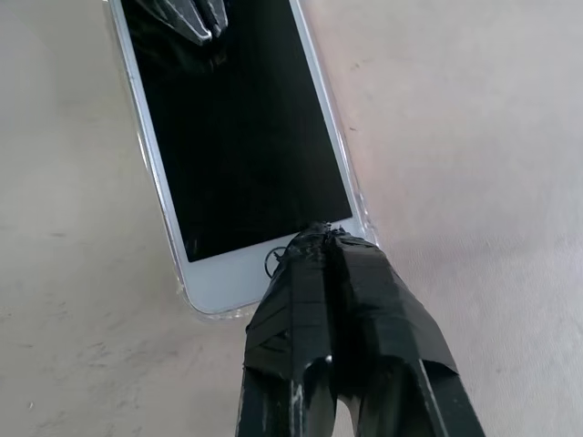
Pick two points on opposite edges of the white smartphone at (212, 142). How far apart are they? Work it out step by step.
Real size ≈ 6.2 cm
Edges: (146, 162), (331, 108)
Apparent size = √((331 - 146)² + (162 - 108)²) = 193 px
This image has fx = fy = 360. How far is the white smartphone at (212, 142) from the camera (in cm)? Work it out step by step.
Distance = focal length · real size / apparent size = 360 · 6.2 / 193 = 11.6 cm
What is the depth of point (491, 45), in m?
0.13
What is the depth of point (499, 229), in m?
0.12
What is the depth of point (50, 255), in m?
0.11
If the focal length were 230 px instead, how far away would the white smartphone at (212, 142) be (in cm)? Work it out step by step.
Distance = focal length · real size / apparent size = 230 · 6.2 / 193 = 7.4 cm
